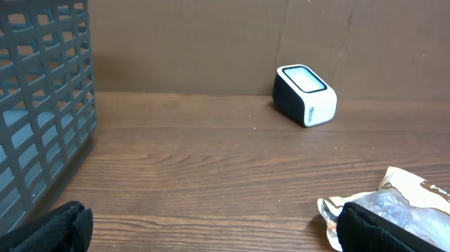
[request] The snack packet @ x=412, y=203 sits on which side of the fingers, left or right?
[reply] My answer: right.
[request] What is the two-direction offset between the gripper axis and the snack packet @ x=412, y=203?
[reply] Shift 0.237 metres to the right and 0.129 metres down.
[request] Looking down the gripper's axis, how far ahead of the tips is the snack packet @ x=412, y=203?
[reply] That'd be 0.145 metres.
